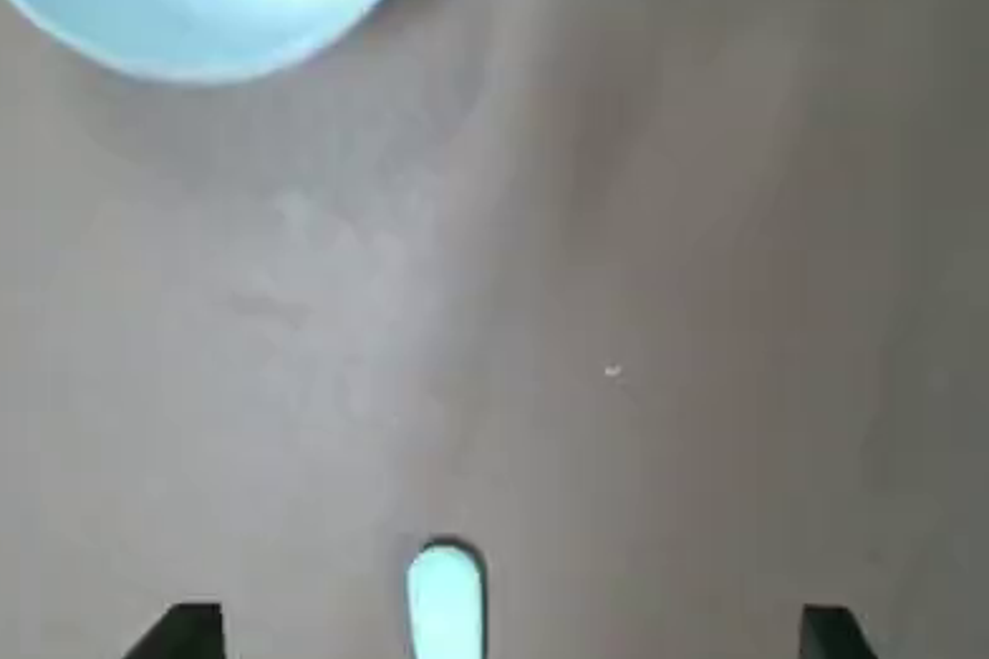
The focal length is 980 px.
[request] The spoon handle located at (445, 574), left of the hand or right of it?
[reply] I'd say left.
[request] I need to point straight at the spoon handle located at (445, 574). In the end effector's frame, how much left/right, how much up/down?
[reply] It's 3.4 centimeters left and 5.6 centimeters down in the gripper's frame.
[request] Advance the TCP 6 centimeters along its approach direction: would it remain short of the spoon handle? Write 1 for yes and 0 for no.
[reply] 1
